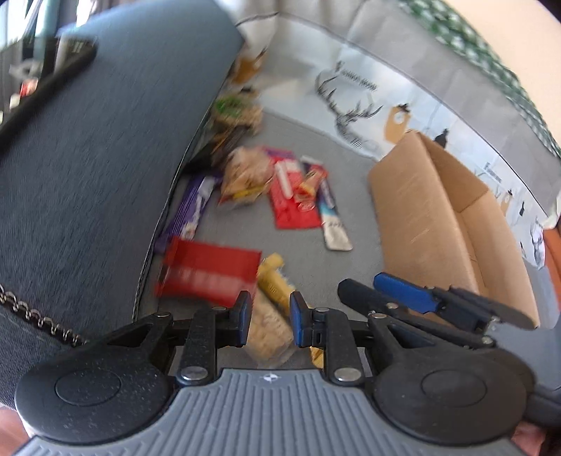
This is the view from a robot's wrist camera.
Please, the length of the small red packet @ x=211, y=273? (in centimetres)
8.0 cm
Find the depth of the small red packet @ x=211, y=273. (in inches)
8.2 in
